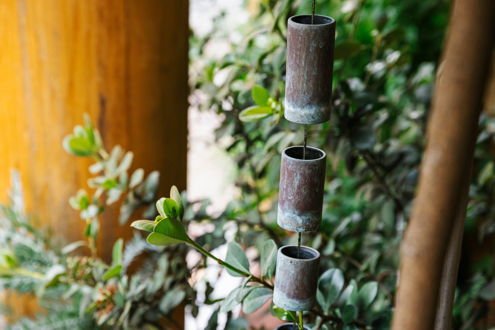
distant one of the cylindrical metal cup at column 309, row 68, the green leaf at column 329, row 287	The green leaf
real distance the plant stem at column 226, row 265 to the point at column 315, row 92	13.9 centimetres
the plant stem at column 226, row 265 z distance from camera	49.1 centimetres
viewer distance to the point at column 326, row 60	42.8 centimetres
more distant: the point at column 50, row 30 or the point at column 315, row 92	The point at column 50, row 30
